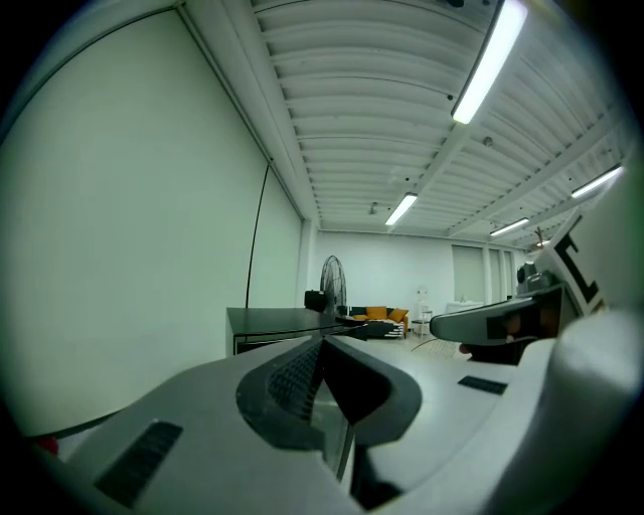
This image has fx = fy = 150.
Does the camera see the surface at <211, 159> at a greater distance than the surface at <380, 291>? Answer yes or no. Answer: no
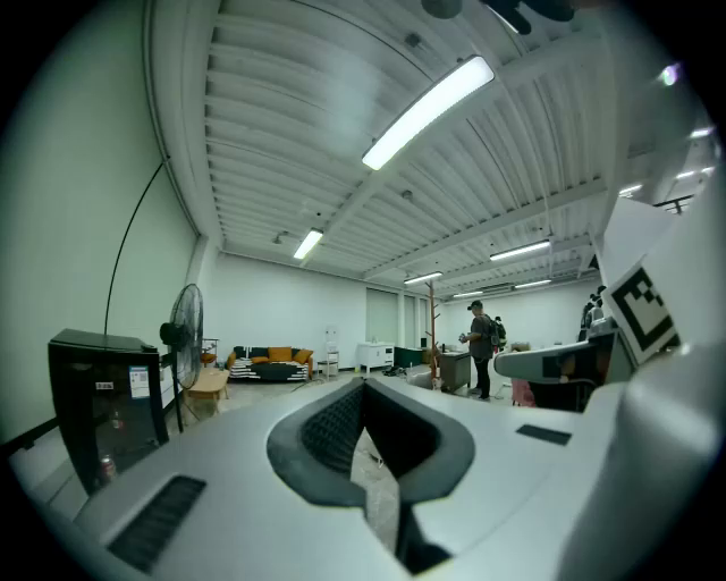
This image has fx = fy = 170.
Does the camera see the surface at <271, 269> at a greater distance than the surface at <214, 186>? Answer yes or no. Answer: yes
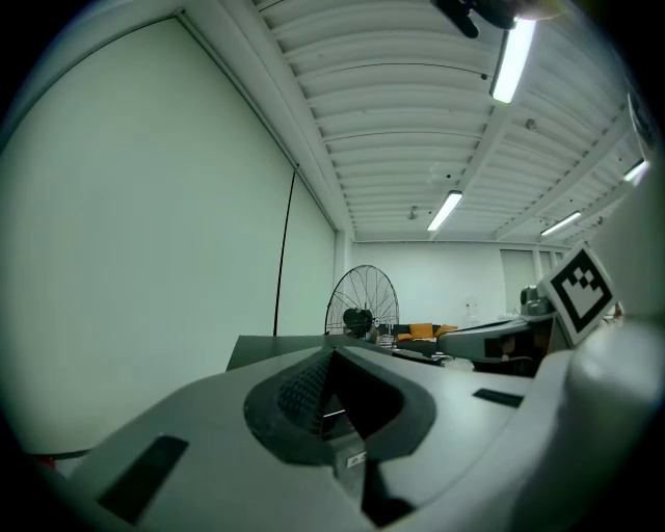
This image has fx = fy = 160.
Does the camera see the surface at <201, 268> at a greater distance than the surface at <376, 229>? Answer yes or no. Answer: no
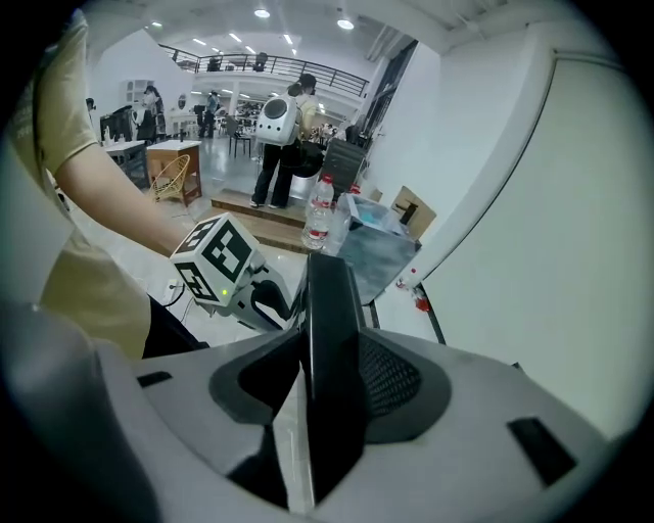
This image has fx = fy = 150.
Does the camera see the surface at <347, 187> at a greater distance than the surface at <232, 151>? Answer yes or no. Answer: no
